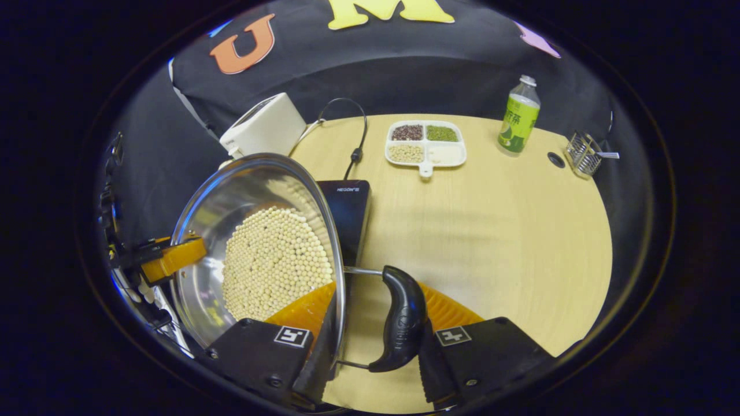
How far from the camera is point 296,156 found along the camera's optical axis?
43.4cm

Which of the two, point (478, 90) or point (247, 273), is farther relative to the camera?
point (478, 90)

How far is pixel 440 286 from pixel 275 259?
212mm

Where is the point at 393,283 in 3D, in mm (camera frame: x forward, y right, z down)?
(106, 14, 50)

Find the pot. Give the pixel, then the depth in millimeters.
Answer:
(232, 190), 189 millimeters

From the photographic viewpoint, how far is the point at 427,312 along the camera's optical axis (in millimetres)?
88

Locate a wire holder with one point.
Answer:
(584, 153)

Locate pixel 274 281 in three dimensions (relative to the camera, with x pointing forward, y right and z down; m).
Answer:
(0.169, -0.105, 0.085)

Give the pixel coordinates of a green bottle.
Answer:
[518, 118]

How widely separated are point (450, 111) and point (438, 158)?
0.32 m

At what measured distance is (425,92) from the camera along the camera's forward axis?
43.3 centimetres

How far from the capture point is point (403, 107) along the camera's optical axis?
491mm

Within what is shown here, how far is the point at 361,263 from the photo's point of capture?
0.862ft

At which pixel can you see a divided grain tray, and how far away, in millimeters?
(426, 143), 342 millimeters

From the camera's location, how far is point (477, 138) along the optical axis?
348mm

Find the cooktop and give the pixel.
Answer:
(350, 211)

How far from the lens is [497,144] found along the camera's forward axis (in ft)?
1.05

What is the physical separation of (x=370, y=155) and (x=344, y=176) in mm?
82

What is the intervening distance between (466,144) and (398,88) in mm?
293

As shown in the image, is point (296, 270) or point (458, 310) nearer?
point (458, 310)

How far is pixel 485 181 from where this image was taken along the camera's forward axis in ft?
0.95

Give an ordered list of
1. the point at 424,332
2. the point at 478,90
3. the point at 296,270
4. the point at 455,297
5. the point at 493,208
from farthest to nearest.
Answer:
1. the point at 478,90
2. the point at 493,208
3. the point at 455,297
4. the point at 296,270
5. the point at 424,332
